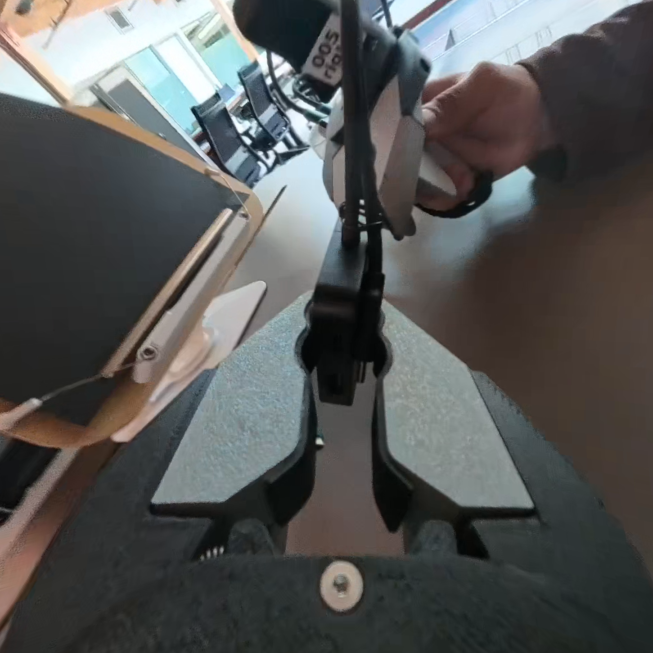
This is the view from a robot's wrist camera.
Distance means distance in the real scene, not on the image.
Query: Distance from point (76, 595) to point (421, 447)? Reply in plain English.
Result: The 3D distance between point (421, 447) and point (76, 595) comes to 60 millimetres.
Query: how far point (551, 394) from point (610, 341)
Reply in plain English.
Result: The 3D distance between point (551, 394) and point (610, 341) comes to 41 millimetres.
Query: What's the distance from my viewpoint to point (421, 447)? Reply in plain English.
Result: Point (421, 447) appears at a camera distance of 73 millimetres.
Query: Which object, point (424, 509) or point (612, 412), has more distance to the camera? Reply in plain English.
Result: Checking point (424, 509) against point (612, 412), the farther from the camera turns out to be point (612, 412).
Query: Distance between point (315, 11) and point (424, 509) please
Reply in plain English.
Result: distance from point (315, 11) to point (424, 509) is roughly 272 millimetres
